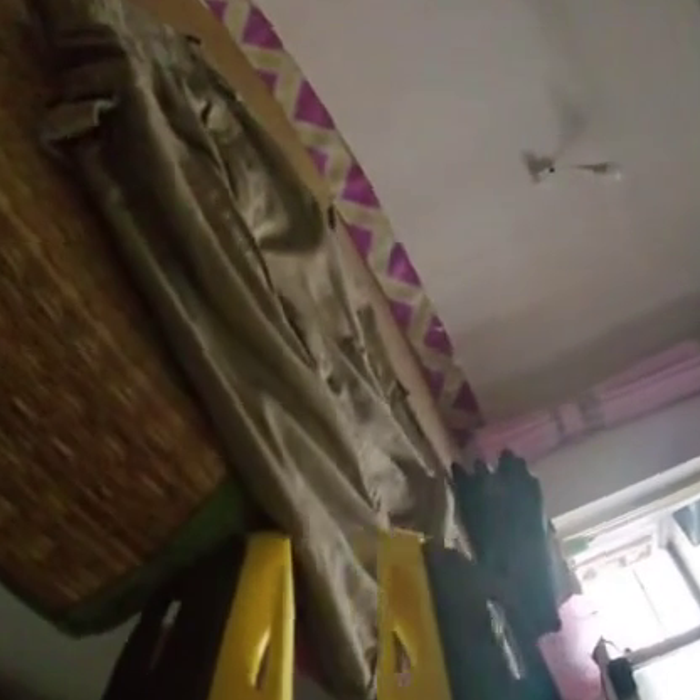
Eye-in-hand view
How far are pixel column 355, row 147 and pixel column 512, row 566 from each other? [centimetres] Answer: 200.7
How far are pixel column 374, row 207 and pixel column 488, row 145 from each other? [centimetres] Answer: 66.0
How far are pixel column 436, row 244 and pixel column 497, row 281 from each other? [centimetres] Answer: 41.7
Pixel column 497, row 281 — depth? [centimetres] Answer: 269.0
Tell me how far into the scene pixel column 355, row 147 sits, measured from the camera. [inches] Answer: 90.9
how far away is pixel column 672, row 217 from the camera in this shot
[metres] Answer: 2.514
